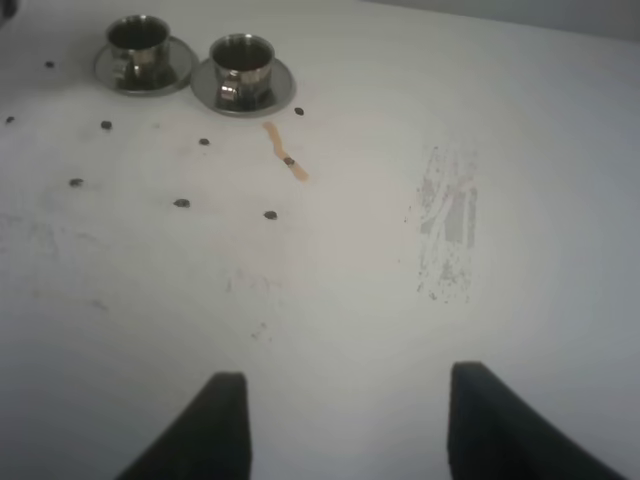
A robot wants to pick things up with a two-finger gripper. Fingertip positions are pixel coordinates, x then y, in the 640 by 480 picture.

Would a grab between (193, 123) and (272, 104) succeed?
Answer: No

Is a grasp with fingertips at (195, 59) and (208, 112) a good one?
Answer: No

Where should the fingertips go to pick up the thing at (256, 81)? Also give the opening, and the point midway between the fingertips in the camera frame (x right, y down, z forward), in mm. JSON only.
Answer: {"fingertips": [[199, 79], [284, 79]], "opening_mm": 80, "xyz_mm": [-76, -154, 582]}

